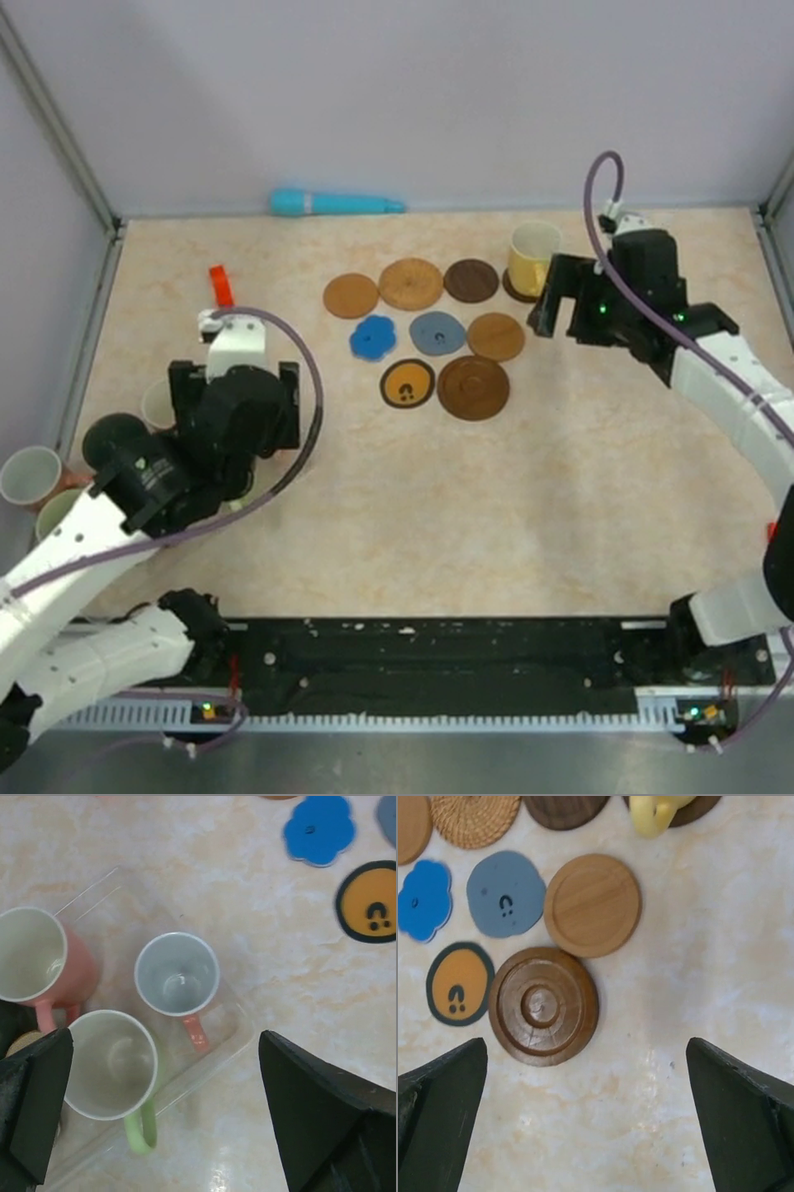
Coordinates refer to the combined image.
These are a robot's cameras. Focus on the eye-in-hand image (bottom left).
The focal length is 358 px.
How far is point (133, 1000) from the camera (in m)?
0.38
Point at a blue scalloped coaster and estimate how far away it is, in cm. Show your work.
Position in the image: (318, 827)
Endpoints: (283, 831), (355, 831)
Size in the image = 355 − 283 = 72 px
Real size ≈ 7.4 cm
Depth = focal length × real size ÷ size in the image = 358 × 7.4 ÷ 72 = 36.8 cm
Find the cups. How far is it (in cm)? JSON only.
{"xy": [26, 958], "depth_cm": 35.5}
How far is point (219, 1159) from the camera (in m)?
0.34
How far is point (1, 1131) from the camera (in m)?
0.09
